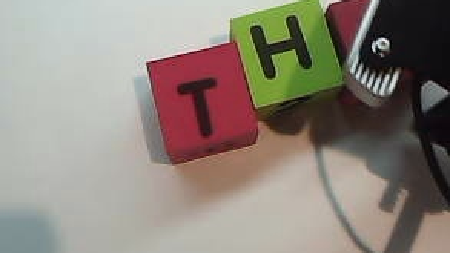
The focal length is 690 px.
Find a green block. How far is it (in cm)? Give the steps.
Position in the image: (287, 51)
Edge pixels: (272, 7), (302, 97)
Size in the image = sqrt((302 - 272)^2 + (97 - 7)^2) = 95 px
Real size ≈ 5.2 cm
Distance from the camera = focal length * real size / size in the image = 690 * 5.2 / 95 = 37.8 cm
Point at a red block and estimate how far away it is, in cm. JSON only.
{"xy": [201, 105], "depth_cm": 36.6}
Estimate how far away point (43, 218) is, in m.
0.40
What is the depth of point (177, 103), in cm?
36.6
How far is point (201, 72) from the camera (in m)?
0.37
